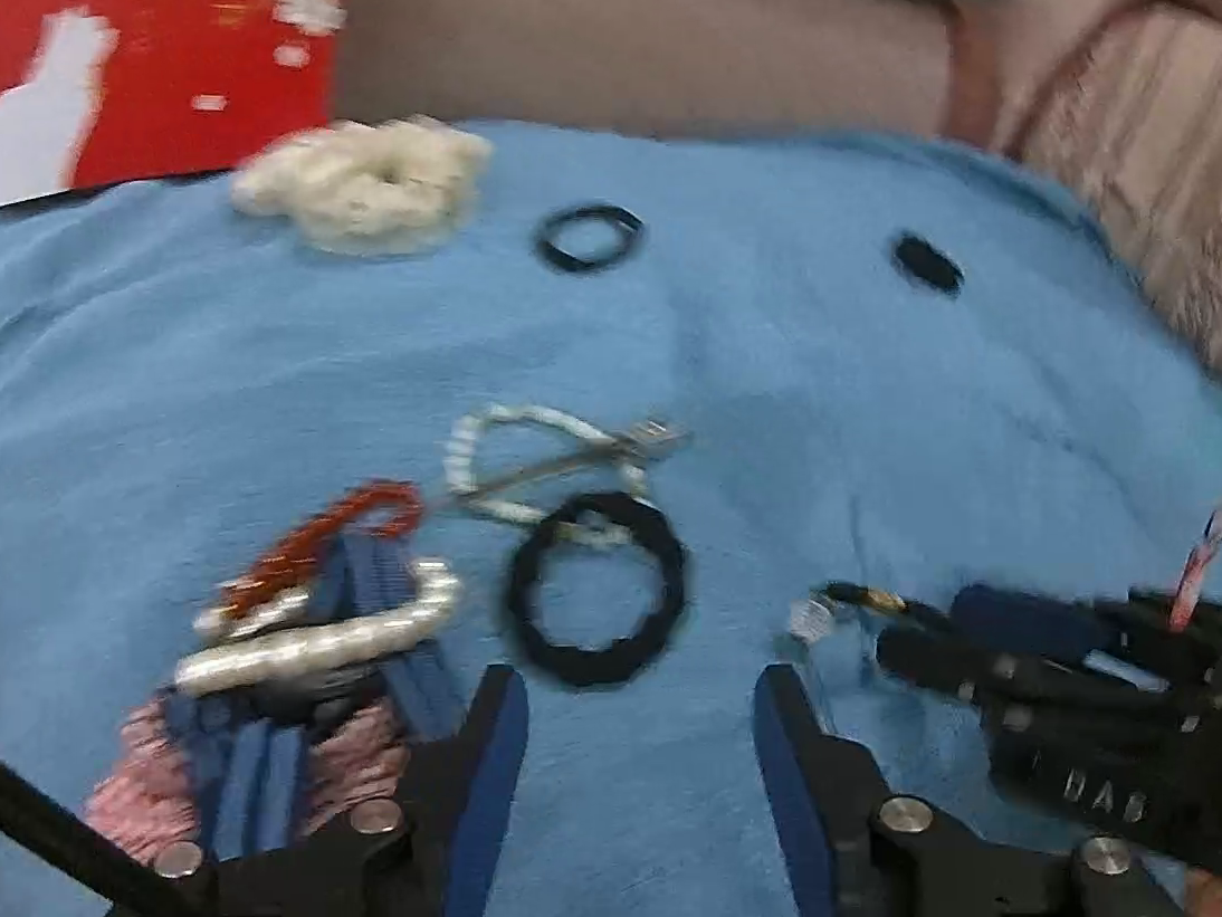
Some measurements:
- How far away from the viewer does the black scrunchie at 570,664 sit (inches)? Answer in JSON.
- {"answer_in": 7.2}
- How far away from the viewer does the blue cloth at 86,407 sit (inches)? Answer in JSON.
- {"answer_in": 7.3}
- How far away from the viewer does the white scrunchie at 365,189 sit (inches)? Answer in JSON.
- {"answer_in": 10.7}
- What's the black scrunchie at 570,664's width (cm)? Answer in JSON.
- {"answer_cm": 5.0}
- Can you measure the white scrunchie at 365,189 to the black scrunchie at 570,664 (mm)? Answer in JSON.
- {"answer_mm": 232}
